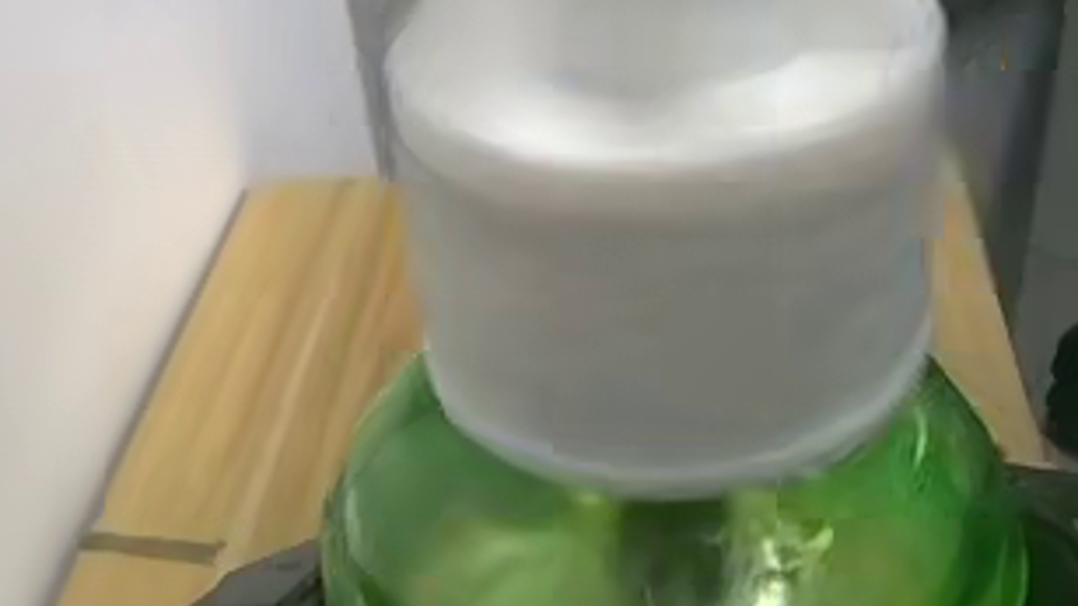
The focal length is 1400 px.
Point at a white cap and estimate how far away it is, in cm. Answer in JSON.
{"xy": [666, 68], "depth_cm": 6.0}
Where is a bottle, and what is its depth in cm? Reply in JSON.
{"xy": [673, 541], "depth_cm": 7.0}
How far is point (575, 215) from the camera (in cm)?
6.0
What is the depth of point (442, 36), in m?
0.065
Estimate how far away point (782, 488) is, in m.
0.070
